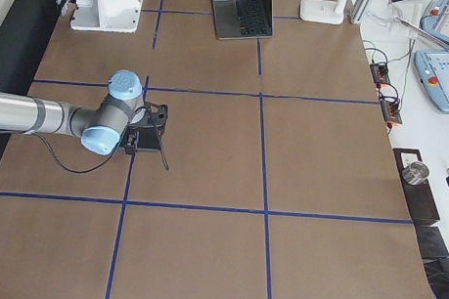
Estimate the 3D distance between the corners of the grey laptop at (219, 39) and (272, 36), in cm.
20.5
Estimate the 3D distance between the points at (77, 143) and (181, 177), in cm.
34.6
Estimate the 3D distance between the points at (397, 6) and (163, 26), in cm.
108.1
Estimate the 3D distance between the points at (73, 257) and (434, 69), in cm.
143.2
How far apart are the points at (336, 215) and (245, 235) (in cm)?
26.3
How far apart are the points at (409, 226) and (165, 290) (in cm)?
67.2
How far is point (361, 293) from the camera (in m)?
0.89
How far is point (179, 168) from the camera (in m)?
1.08
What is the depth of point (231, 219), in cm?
99.6
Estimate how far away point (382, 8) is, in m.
1.66
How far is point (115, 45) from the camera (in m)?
1.37
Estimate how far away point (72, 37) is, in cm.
139.7
